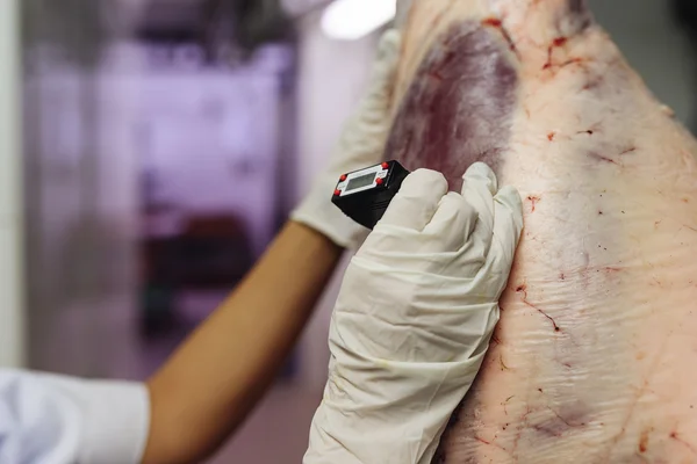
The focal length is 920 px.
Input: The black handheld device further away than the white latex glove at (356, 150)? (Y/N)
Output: N
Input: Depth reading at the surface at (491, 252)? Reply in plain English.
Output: The depth is 23.7 inches.
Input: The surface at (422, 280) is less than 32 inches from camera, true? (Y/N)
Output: Y
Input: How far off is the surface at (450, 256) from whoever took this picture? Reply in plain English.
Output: I'd say 22.8 inches.
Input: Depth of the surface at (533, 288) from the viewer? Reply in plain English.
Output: 23.7 inches, roughly.
